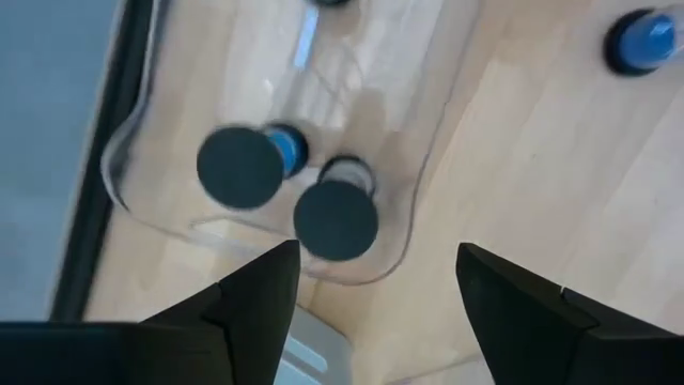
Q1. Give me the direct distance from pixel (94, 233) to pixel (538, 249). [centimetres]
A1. About 37.9 cm.

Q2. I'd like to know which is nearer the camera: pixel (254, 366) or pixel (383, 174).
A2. Closer: pixel (254, 366)

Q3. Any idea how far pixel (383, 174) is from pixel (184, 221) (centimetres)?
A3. My estimate is 17.6 cm.

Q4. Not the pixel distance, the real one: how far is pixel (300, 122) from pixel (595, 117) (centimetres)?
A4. It's about 23.0 cm.

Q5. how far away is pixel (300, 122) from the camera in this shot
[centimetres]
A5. Pixel (300, 122) sits about 27.7 cm away.

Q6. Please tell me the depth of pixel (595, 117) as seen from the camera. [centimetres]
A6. Looks like 26.5 cm.

